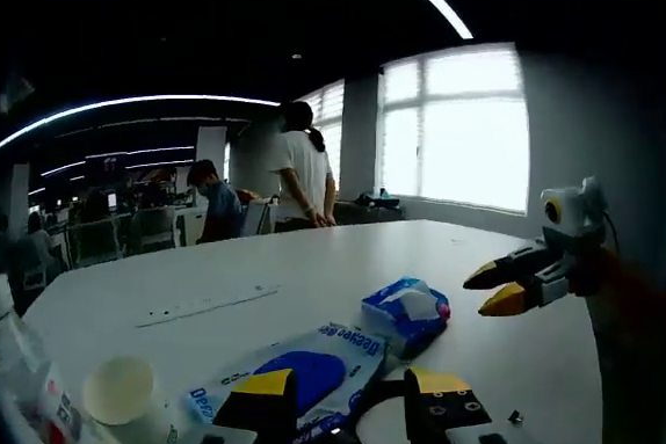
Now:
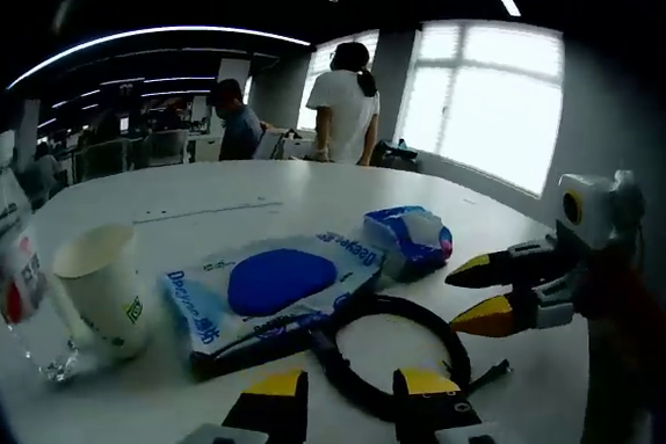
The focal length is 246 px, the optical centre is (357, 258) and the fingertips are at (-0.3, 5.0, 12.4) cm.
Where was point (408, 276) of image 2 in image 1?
[413, 352]
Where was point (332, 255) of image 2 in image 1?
[338, 350]
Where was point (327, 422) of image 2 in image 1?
out of view
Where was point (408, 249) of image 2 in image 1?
[408, 328]
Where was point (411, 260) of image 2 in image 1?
[411, 337]
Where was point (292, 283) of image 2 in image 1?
[307, 387]
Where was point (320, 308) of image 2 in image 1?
[338, 410]
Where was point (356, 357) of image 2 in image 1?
out of view
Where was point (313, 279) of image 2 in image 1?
[325, 380]
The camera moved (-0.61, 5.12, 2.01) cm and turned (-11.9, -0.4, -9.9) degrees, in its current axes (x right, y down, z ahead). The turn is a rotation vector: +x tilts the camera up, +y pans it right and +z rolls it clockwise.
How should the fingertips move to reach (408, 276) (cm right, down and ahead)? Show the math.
Match in image 1: (413, 352)
Lens distortion: too large to triangulate
Depth ≈ 31.7 cm
Right of the camera ≈ 6.7 cm
Down from the camera ≈ 2.4 cm
From the fingertips = (right, down, depth) - fingertips = (6.7, 2.4, 31.7) - (-0.3, 5.0, 12.4) = (7.0, -2.6, 19.3) cm
Would the fingertips close on that exact spot? no
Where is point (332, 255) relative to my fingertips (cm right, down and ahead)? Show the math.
Match in image 1: (338, 350)
Lens distortion: too large to triangulate
Depth ≈ 29.2 cm
Right of the camera = (x - centre x) · depth / focal length = (332 - 357) · 29.2 / 246 = -3.0 cm
Down from the camera = (y - centre y) · depth / focal length = (255 - 258) · 29.2 / 246 = -0.4 cm
From the fingertips = (right, down, depth) - fingertips = (-3.0, -0.4, 29.2) - (-0.3, 5.0, 12.4) = (-2.7, -5.4, 16.8) cm
Would the fingertips close on that exact spot? no
